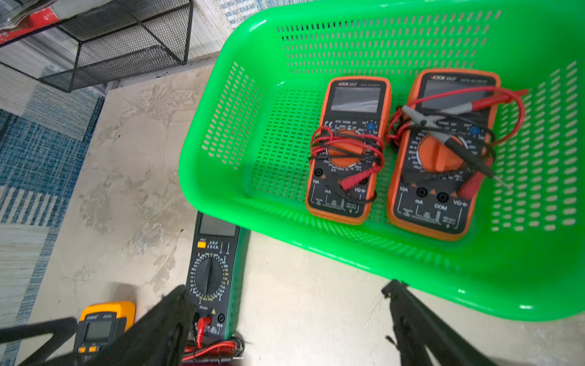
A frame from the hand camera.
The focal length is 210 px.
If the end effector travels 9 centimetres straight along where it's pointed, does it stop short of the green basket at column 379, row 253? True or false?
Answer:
false
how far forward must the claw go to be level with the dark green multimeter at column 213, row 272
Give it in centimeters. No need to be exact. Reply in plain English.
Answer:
The axial distance from the jaws to the dark green multimeter at column 213, row 272 is 14 centimetres.
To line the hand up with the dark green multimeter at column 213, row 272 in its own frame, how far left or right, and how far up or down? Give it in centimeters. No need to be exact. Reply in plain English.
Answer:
The in-plane displacement from the gripper axis to the dark green multimeter at column 213, row 272 amounts to 11 centimetres left and 14 centimetres down.
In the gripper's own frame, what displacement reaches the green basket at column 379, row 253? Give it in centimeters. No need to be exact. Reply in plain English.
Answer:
The fingertips will meet the green basket at column 379, row 253 after a gripper-frame move of 7 centimetres right, 4 centimetres down and 6 centimetres forward.
